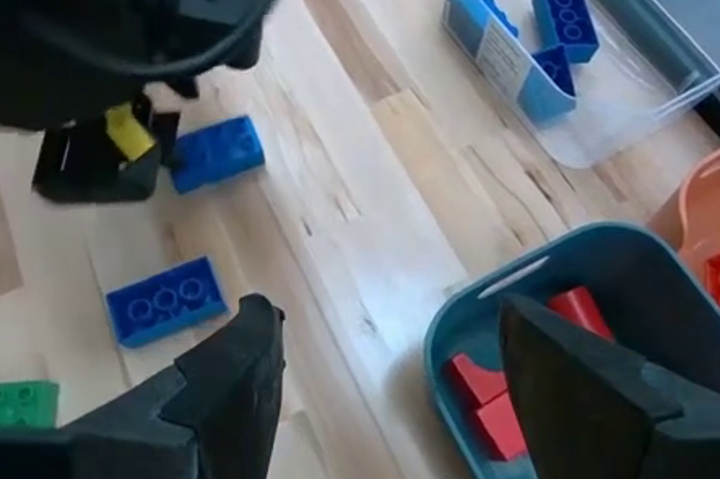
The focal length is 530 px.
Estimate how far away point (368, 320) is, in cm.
33.4
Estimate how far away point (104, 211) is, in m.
0.36
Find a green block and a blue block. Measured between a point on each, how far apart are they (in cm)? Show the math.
Green block: pixel (21, 405), depth ≈ 29.1 cm
Blue block: pixel (173, 301), depth ≈ 32.0 cm
Difference in the image plane ≈ 9.3 cm
Depth difference = 32.0 - 29.1 = 2.9 cm
Total distance = sqrt(difference in the image plane^2 + depth difference^2) = sqrt(9.3^2 + 2.9^2) = 9.7 cm
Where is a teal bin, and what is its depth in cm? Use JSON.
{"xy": [610, 258], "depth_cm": 29.5}
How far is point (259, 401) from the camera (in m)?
0.09
